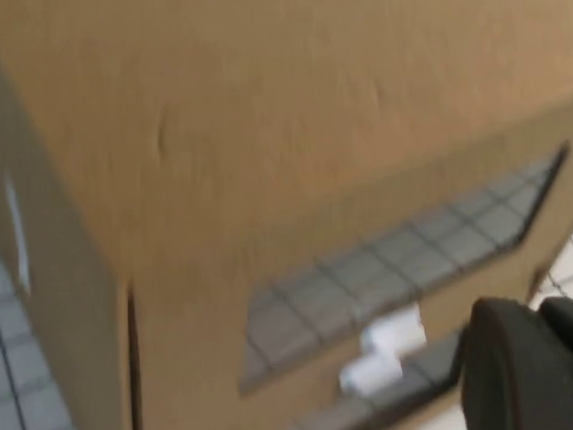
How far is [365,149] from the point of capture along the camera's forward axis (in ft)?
0.95

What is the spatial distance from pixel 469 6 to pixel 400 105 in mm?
87

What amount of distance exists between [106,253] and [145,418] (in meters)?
0.10

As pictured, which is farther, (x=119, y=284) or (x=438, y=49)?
(x=438, y=49)

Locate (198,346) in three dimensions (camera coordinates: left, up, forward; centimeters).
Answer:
(3.5, -5.2, 28.7)

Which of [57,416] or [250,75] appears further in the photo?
[57,416]

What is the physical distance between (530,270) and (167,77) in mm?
258

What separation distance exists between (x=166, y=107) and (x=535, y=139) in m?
0.17

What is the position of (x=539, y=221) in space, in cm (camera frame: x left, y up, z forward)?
(-13.7, -0.3, 40.1)

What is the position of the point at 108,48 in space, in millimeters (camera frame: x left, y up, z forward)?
(78, 73, 312)

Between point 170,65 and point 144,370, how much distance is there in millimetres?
128

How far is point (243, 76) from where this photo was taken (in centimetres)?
30.9

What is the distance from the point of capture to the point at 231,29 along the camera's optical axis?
1.083ft

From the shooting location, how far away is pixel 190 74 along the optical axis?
1.004 ft

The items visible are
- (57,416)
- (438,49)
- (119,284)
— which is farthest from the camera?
(57,416)

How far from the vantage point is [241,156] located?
27.8 centimetres

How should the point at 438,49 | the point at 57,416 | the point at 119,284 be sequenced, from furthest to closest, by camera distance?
the point at 57,416, the point at 438,49, the point at 119,284

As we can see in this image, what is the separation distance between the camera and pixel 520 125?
31.7 centimetres

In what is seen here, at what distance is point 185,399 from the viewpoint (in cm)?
31.1

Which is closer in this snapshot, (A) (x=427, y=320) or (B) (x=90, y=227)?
(B) (x=90, y=227)

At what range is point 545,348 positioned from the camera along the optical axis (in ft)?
0.32

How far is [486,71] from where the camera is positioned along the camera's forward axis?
32.9 cm

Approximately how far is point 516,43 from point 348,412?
0.23 metres
